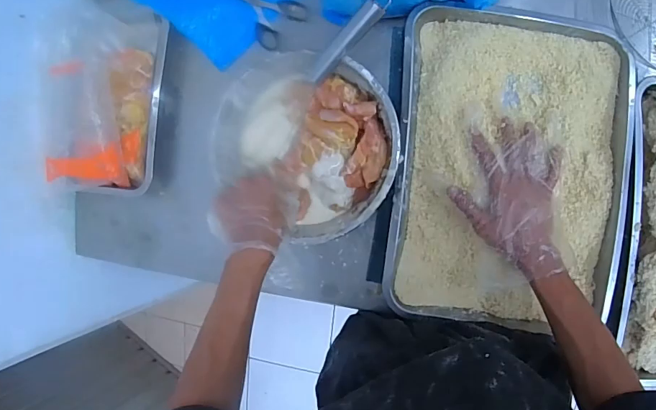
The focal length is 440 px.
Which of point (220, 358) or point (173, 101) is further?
point (173, 101)

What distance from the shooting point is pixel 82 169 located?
24.67 inches

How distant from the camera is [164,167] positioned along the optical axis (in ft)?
2.207

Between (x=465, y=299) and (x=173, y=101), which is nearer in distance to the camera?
(x=465, y=299)

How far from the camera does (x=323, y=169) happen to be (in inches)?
21.07

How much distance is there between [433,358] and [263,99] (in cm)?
38.0

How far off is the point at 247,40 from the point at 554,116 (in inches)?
16.98

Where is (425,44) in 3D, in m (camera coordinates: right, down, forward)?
(0.127, -0.208, 0.533)

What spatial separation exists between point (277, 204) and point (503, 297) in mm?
298

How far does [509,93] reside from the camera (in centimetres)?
51.5

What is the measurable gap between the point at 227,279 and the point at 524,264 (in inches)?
12.64

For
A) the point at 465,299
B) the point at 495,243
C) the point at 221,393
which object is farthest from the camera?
the point at 465,299

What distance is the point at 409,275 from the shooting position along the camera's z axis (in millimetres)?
547

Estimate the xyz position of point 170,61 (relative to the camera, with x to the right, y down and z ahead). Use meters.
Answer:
(-0.251, -0.241, 0.666)

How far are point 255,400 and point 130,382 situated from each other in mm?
483

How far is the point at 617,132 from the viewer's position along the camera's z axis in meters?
0.460

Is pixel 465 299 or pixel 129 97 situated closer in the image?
pixel 465 299

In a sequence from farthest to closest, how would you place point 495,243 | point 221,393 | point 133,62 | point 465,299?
point 133,62, point 465,299, point 495,243, point 221,393

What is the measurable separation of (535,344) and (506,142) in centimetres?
23.1

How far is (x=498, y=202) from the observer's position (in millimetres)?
468

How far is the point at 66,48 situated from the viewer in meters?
0.586

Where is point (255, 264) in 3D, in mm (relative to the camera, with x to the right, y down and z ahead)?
(-75, 61, 452)

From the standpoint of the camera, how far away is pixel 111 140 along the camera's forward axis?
608 millimetres
